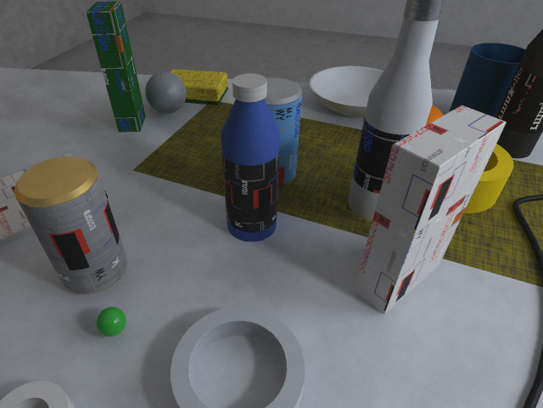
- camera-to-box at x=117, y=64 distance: 53 centimeters
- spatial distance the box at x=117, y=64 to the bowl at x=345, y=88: 39 centimeters
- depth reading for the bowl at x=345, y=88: 71 centimeters
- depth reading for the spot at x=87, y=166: 32 centimeters
